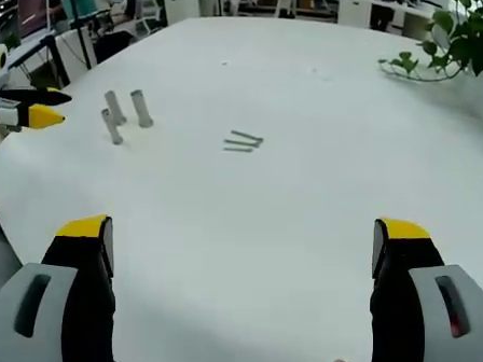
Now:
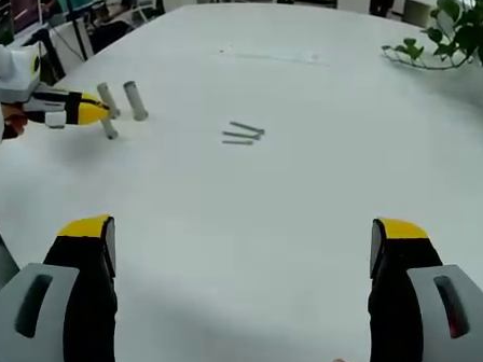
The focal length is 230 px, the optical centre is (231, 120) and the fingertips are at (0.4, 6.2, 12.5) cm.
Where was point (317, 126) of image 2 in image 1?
[314, 135]
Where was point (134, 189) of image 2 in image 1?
[138, 191]
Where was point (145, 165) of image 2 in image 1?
[149, 169]
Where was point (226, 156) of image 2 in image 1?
[226, 163]
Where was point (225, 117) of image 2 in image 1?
[226, 126]
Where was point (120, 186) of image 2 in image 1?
[123, 189]
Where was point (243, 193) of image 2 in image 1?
[242, 196]
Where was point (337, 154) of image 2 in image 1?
[333, 161]
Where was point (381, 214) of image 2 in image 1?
[382, 215]
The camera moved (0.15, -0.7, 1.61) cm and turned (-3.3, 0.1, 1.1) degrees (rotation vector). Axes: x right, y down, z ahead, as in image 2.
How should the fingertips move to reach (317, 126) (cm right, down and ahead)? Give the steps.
Same point in image 1: (314, 135)
Lens distortion: small
Corrected for the turn = (314, 135) rotated by (3.3, -0.1, -1.1) degrees = (314, 120)
Parallax in y = 120 - 126 = -6 px, too small to triangulate
Depth by eye ≈ 30.9 cm
Right of the camera ≈ 12.2 cm
Down from the camera ≈ 0.8 cm
Offset = (right, down, depth) - fingertips = (12.2, 0.8, 30.9) - (0.4, 6.2, 12.5) = (11.8, -5.4, 18.4) cm
If I closed now, would that point be between the fingertips? no
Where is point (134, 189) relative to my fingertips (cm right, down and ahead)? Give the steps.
Same point in image 1: (138, 191)
Lens distortion: significant, but it mostly cancels in the depth
Corrected for the turn = (138, 191) rotated by (3.3, -0.1, -1.1) degrees = (140, 179)
Parallax in y = 179 - 189 = -10 px
Pixels from centre = 179 - 120 = 59 px
Depth = (focal length * move down - pixels from centre * move ahead) / parallax = (230 * (-0.7) - 59 * 1.61) / (-10) = (-161 - 94.99) / (-10) = -255.99 / (-10) = 25.6 cm
Right of the camera ≈ -12.0 cm
Down from the camera ≈ 8.4 cm
Offset = (right, down, depth) - fingertips = (-12.0, 8.4, 25.6) - (0.4, 6.2, 12.5) = (-12.4, 2.2, 13.1) cm
If I closed now, would that point be between the fingertips? no
